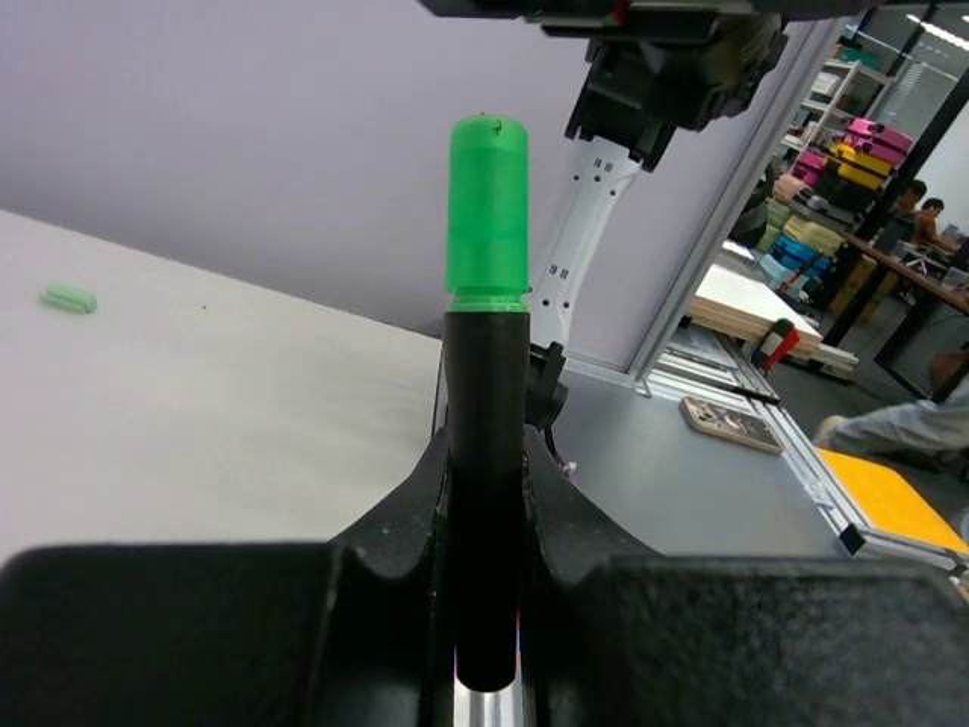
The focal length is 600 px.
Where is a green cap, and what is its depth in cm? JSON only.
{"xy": [489, 144], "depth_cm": 10.4}
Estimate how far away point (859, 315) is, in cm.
414.5
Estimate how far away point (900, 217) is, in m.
3.92
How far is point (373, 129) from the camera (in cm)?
71.8
